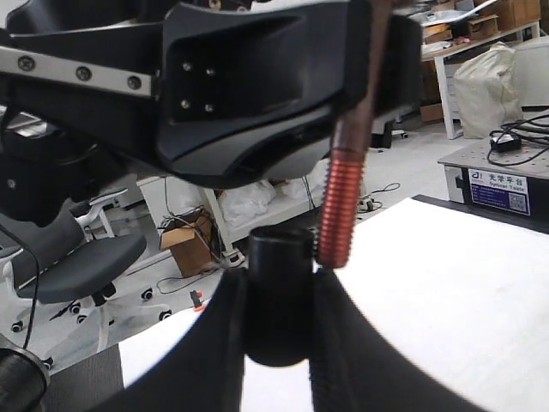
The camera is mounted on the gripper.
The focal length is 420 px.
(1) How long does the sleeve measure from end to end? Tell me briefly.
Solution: At full length, the sleeve measures close to 35 mm.
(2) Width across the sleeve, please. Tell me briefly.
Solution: The real width of the sleeve is roughly 16 mm.
